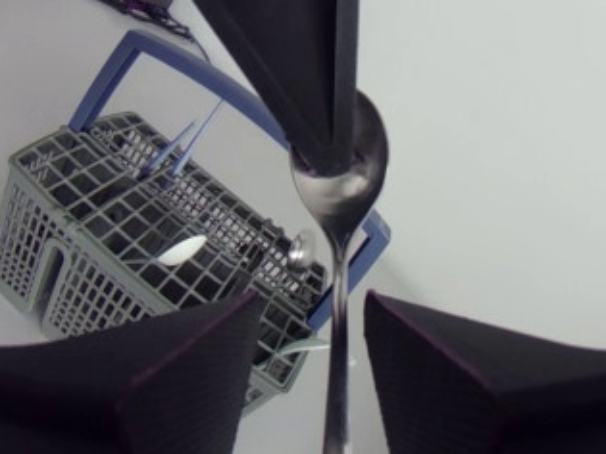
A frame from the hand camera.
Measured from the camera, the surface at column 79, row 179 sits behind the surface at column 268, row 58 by 161 mm.
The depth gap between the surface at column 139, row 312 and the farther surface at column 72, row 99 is 259 mm.
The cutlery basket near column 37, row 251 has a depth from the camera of 245 mm.
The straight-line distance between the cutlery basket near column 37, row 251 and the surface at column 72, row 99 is 342 mm.
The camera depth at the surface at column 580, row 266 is 589 mm.
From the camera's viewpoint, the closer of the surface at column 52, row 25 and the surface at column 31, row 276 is the surface at column 31, row 276.
